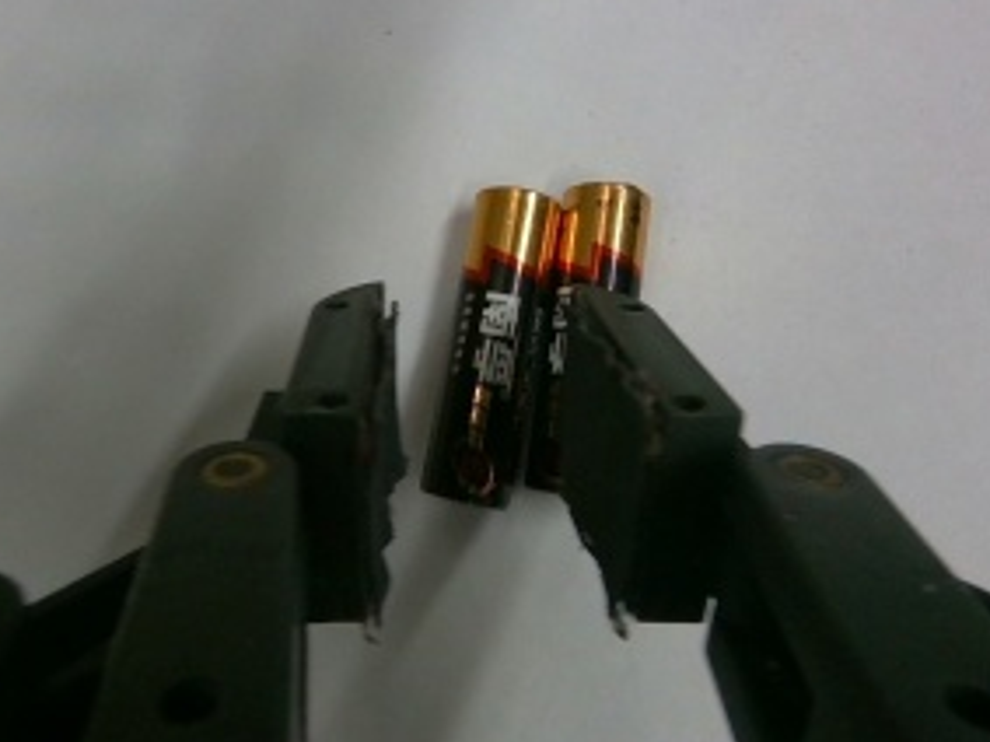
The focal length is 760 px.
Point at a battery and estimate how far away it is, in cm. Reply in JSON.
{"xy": [501, 323], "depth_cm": 11.6}
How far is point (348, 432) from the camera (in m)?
0.074
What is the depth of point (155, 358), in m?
0.126
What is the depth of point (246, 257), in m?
0.129
